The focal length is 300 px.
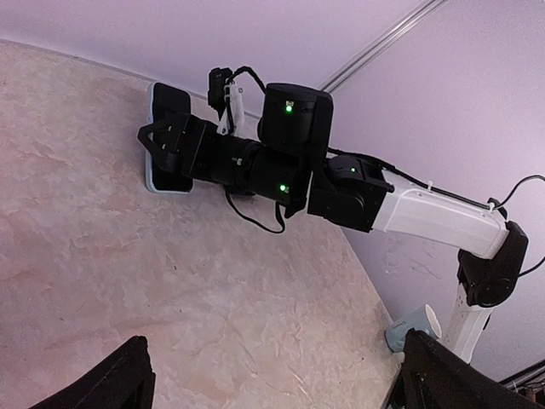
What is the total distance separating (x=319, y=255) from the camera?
592mm

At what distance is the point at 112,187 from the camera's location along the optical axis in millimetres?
312

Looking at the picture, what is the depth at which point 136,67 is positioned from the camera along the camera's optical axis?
49.4 cm

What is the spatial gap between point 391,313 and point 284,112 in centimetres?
69.8

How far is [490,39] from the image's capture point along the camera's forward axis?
1.933 feet

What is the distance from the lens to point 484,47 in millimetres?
601

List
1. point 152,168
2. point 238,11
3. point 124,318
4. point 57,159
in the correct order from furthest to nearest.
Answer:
point 238,11 → point 152,168 → point 57,159 → point 124,318

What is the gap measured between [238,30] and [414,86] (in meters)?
0.498

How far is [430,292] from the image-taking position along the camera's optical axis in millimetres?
701

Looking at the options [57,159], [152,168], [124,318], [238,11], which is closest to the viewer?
[124,318]

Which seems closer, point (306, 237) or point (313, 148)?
point (313, 148)

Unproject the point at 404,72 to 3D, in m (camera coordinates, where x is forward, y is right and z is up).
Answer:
(0.740, 0.369, 0.374)

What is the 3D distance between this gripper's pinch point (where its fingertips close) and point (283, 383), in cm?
28.4

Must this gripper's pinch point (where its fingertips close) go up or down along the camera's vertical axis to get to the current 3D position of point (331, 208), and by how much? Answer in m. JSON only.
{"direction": "up", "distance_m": 0.047}

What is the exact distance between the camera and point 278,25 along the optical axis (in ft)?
1.883

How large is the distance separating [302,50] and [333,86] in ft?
0.667

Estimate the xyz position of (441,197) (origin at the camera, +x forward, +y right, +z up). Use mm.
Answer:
(298, 186, 9)

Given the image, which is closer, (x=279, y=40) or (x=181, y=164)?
(x=181, y=164)

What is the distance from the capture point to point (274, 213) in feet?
1.817

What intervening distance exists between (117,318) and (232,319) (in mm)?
141

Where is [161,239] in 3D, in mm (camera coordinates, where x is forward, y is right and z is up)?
(325, -127, -39)

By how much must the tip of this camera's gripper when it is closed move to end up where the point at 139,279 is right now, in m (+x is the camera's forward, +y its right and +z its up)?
(0.180, -0.135, -0.024)

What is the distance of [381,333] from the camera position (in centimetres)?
59.3

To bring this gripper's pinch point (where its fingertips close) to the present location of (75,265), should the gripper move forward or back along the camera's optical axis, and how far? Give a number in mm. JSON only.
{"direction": "forward", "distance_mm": 134}

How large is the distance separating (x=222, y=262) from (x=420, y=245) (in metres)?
0.568

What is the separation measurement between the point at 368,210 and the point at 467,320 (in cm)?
26.9

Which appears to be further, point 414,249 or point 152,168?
point 414,249
